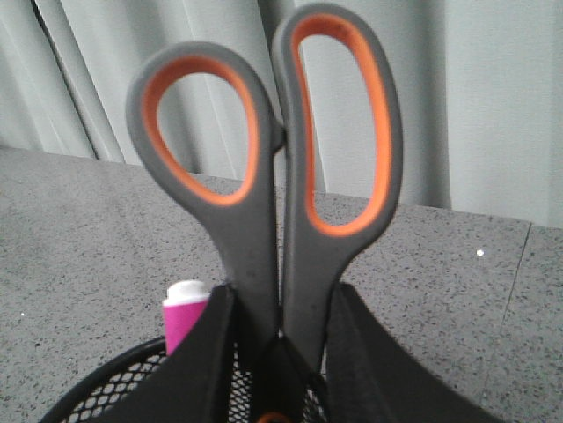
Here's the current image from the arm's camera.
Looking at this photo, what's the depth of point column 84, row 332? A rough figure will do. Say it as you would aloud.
Thirty centimetres.
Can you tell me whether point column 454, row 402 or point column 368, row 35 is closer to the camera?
Point column 454, row 402.
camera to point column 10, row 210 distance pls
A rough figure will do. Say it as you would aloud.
Fifty-two centimetres.
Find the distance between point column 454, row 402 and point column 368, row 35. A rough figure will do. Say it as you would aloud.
Ten centimetres.
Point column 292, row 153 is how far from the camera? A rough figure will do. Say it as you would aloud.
Twelve centimetres.
